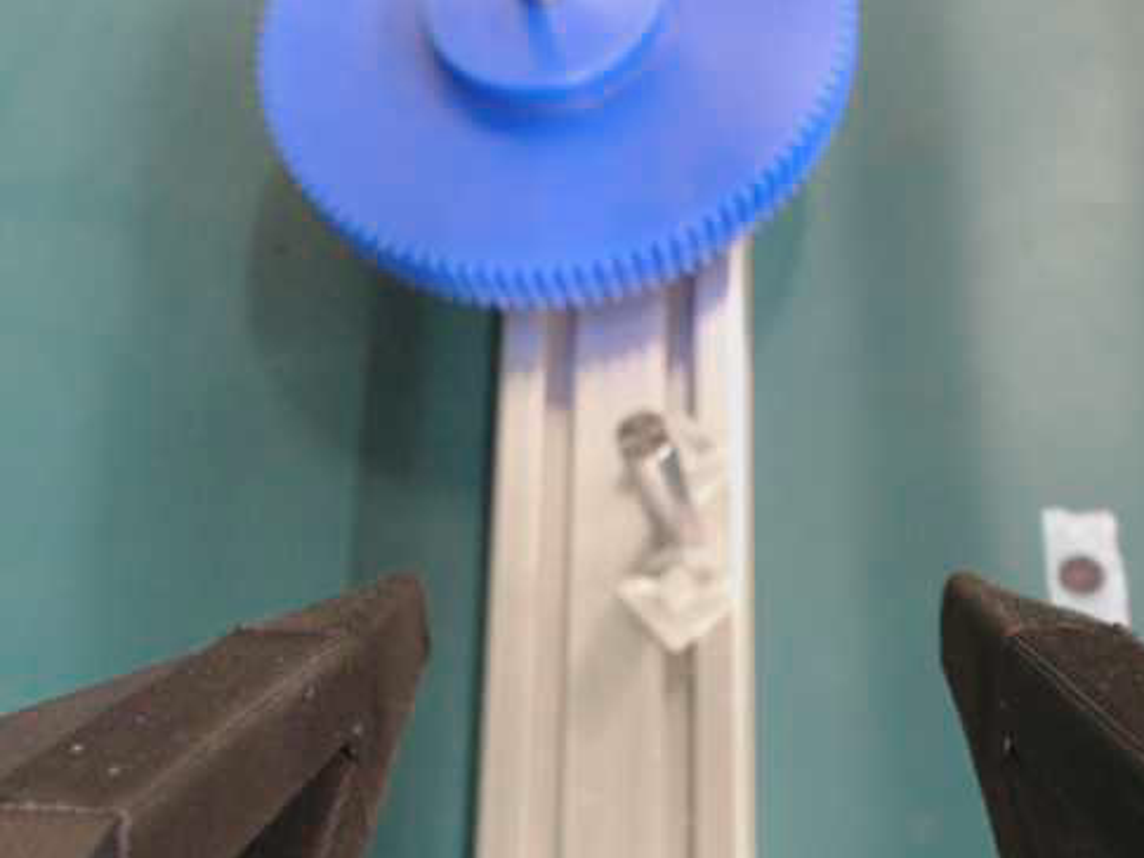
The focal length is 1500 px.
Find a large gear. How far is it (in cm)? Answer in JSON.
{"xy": [515, 149], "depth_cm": 36.8}
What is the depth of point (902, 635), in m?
0.372
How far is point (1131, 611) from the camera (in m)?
0.369
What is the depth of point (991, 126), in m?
0.429
